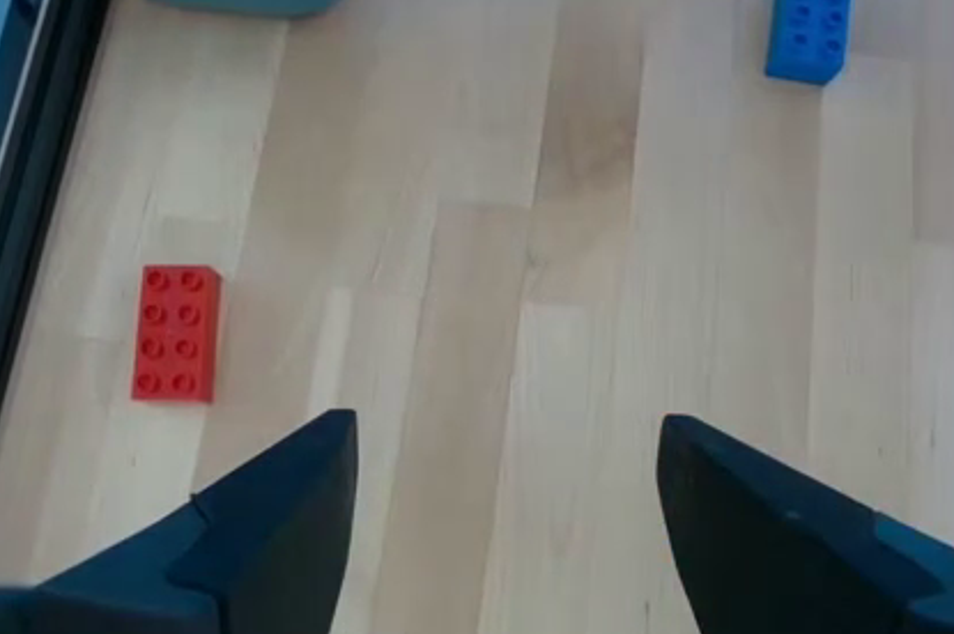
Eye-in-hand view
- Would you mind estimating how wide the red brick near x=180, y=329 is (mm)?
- 37 millimeters
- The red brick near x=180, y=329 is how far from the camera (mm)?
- 348 millimeters
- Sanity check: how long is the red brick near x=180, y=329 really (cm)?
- 6.3 centimeters
